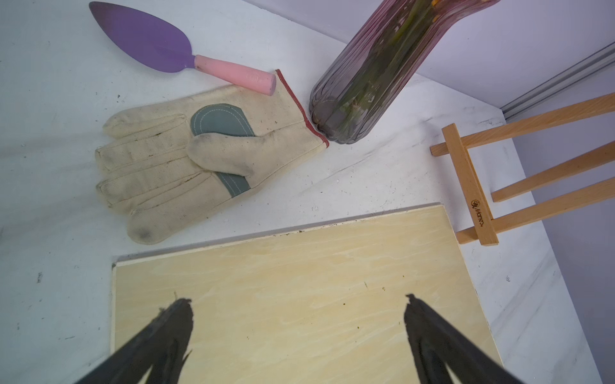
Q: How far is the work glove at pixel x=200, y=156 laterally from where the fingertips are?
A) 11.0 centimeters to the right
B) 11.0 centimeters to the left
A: B) 11.0 centimeters to the left
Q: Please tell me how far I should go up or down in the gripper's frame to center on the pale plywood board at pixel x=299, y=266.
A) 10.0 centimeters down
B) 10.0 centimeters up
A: A) 10.0 centimeters down
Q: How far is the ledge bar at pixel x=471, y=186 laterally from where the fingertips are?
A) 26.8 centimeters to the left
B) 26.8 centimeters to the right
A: B) 26.8 centimeters to the right
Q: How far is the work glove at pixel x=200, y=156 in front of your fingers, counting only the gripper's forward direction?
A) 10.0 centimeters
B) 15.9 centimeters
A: B) 15.9 centimeters
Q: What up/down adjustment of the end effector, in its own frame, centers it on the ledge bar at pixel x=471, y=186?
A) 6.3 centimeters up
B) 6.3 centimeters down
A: B) 6.3 centimeters down
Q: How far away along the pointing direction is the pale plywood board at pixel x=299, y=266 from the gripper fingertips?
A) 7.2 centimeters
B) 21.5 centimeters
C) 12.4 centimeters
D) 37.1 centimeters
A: C) 12.4 centimeters
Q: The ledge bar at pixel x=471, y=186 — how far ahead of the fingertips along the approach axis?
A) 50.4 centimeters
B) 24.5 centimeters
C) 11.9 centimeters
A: B) 24.5 centimeters
